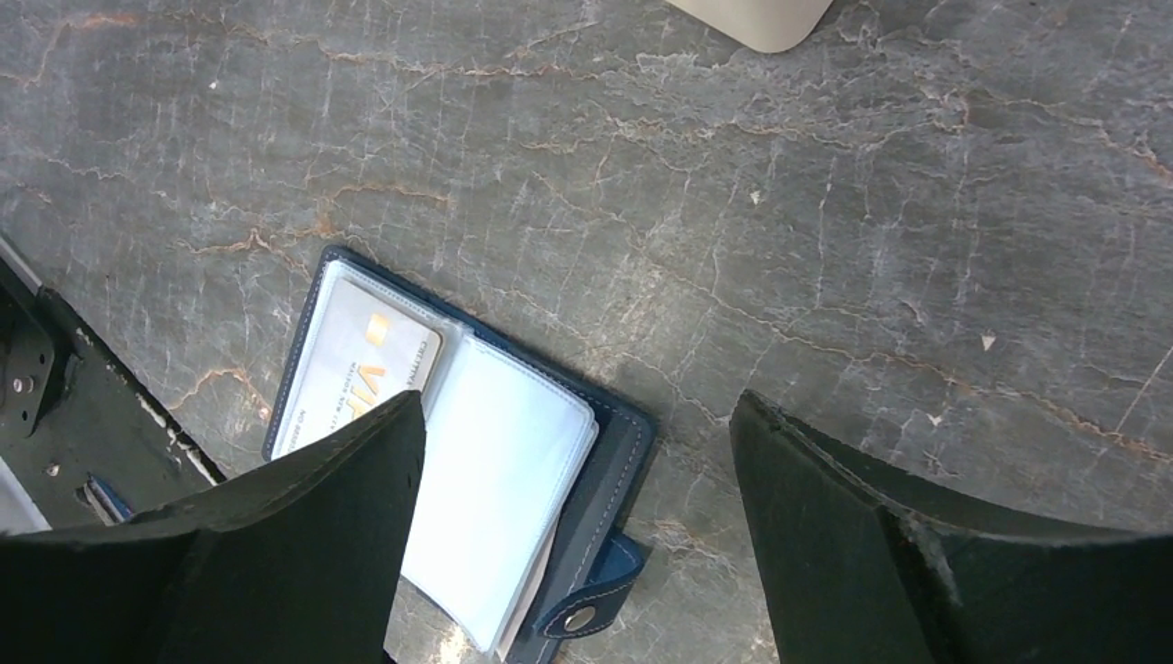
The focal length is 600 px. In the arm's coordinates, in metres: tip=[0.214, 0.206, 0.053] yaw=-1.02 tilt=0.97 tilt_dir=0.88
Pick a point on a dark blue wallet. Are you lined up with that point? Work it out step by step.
Dark blue wallet: at (596, 556)
Going straight down, the gripper lands at: (644, 386)
Error right in the image ≈ -0.014 m
Error up in the image ≈ -0.055 m
Image right, in the arm's axes = (cos(yaw), sin(yaw)) = (cos(-1.02), sin(-1.02)) = (0.523, -0.852)
Image up, in the arm's axes = (-sin(yaw), cos(yaw)) = (0.852, 0.523)
Move = error right × image right + error up × image up = -0.014 × (0.523, -0.852) + (-0.055) × (0.852, 0.523) = (-0.054, -0.017) m
Goal = tip + move = (0.214, 0.206) + (-0.054, -0.017) = (0.160, 0.189) m
Distance to move = √((-0.054)² + (-0.017)²) = 0.057 m
Lined up (within 0.02 m)? 0.057 ≥ 0.02, so no
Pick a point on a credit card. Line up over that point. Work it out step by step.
Credit card: at (368, 358)
Going straight down, the gripper lands at: (644, 386)
Error right in the image ≈ -0.106 m
Error up in the image ≈ 0.009 m
Image right, in the arm's axes = (cos(yaw), sin(yaw)) = (cos(-1.02), sin(-1.02)) = (0.523, -0.852)
Image up, in the arm's axes = (-sin(yaw), cos(yaw)) = (0.852, 0.523)
Move = error right × image right + error up × image up = -0.106 × (0.523, -0.852) + 0.009 × (0.852, 0.523) = (-0.048, 0.095) m
Goal = tip + move = (0.214, 0.206) + (-0.048, 0.095) = (0.166, 0.301) m
Distance to move = √((-0.048)² + 0.095²) = 0.106 m
Already lined up (within 0.02 m)? 0.106 ≥ 0.02, so no
